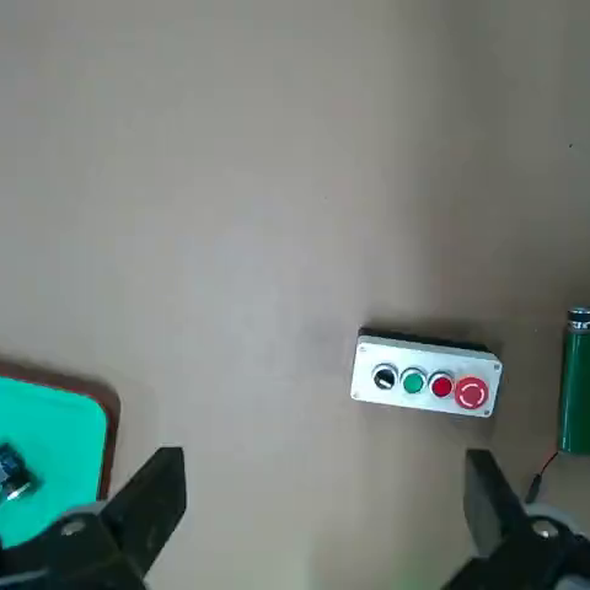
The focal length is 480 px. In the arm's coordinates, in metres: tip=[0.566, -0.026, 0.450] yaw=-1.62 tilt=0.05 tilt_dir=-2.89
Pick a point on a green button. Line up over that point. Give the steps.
Green button: at (413, 384)
Spot straight below the gripper: (347, 278)
Gap right in the picture ≈ 0.077 m
Gap up in the picture ≈ -0.112 m
Picture right, in the arm's axes = (cos(yaw), sin(yaw)) = (cos(-1.62), sin(-1.62)) = (-0.049, -0.999)
Picture up, in the arm's axes = (-sin(yaw), cos(yaw)) = (0.999, -0.049)
Move = gap right × picture right + gap up × picture up = 0.077 × (-0.049, -0.999) + (-0.112) × (0.999, -0.049) = (-0.116, -0.071) m
Goal = tip + move = (0.566, -0.026) + (-0.116, -0.071) = (0.450, -0.097) m
Distance to move = √((-0.116)² + (-0.071)²) = 0.136 m
Lined up before moving (within 0.02 m)? 0.136 ≥ 0.02, so no
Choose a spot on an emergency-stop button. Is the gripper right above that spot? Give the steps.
Emergency-stop button: at (470, 390)
Spot straight below the gripper: (347, 278)
Gap right in the picture ≈ 0.140 m
Gap up in the picture ≈ -0.116 m
Picture right, in the arm's axes = (cos(yaw), sin(yaw)) = (cos(-1.62), sin(-1.62)) = (-0.049, -0.999)
Picture up, in the arm's axes = (-sin(yaw), cos(yaw)) = (0.999, -0.049)
Move = gap right × picture right + gap up × picture up = 0.140 × (-0.049, -0.999) + (-0.116) × (0.999, -0.049) = (-0.123, -0.134) m
Goal = tip + move = (0.566, -0.026) + (-0.123, -0.134) = (0.443, -0.160) m
Distance to move = √((-0.123)² + (-0.134)²) = 0.182 m
Lined up (within 0.02 m)? 0.182 ≥ 0.02, so no
